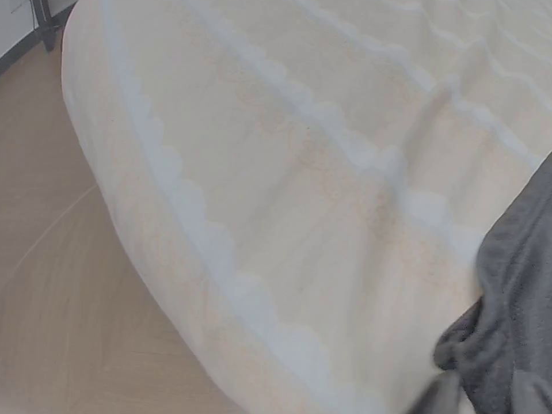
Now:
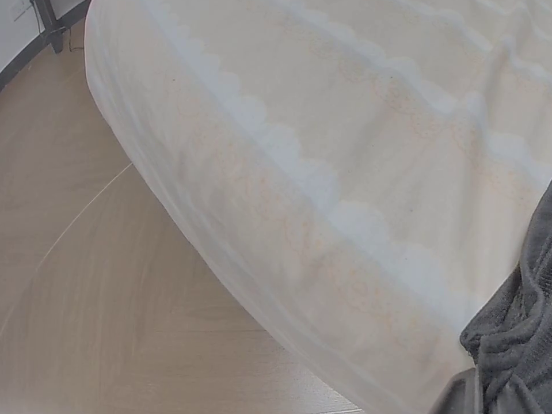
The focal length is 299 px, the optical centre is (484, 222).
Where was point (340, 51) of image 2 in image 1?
[266, 95]
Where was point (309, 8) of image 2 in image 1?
[249, 43]
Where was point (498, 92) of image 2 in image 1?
[428, 141]
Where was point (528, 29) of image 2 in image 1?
[482, 64]
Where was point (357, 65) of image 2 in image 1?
[279, 112]
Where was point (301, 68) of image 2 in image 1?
[223, 116]
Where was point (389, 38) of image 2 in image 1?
[322, 79]
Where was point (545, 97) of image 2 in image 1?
[484, 145]
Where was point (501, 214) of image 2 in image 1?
[404, 292]
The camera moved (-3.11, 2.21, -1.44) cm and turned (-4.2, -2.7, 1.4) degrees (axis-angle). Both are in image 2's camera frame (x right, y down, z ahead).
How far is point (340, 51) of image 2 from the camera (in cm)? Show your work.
Same point in image 1: (266, 95)
Lens distortion: too large to triangulate
Depth ≈ 14.7 cm
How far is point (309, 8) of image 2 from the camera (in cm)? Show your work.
Same point in image 1: (249, 43)
Lens distortion: too large to triangulate
Depth ≈ 16.1 cm
